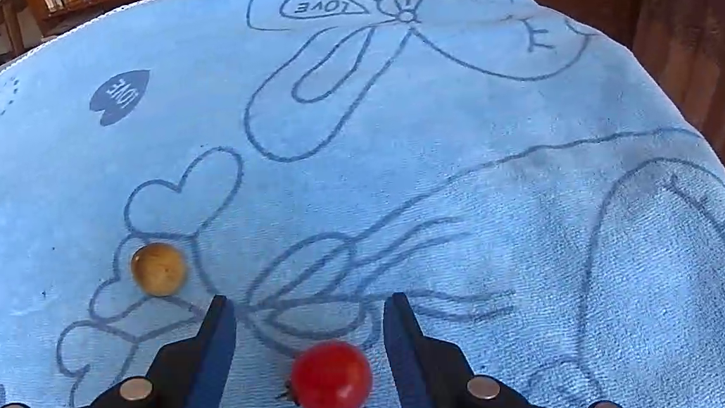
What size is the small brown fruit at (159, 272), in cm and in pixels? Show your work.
True size ≈ 2.5 cm
Endpoints: (159, 243), (159, 297)
Apparent size = 297 − 243 = 54 px
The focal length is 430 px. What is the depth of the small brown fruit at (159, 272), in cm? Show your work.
Distance from the camera = focal length × true size / apparent size = 430 × 2.5 / 54 = 19.9 cm
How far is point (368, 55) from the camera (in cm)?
29.5
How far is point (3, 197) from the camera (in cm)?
28.9
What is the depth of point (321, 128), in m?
0.255
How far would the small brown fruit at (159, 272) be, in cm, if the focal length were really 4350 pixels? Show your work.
Distance from the camera = focal length × true size / apparent size = 4350 × 2.5 / 54 = 201.4 cm
